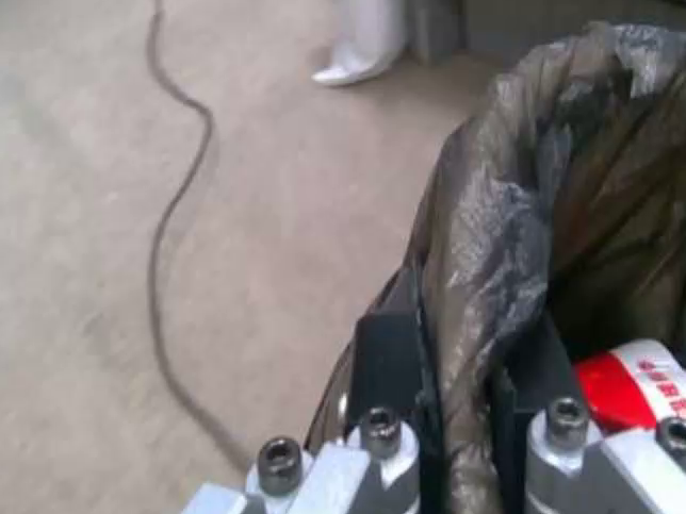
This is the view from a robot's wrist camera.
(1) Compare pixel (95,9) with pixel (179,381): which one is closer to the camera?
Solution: Pixel (179,381).
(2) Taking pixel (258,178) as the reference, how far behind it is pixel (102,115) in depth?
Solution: Roughly 19.2 cm.
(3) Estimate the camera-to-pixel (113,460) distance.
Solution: Roughly 64.4 cm.
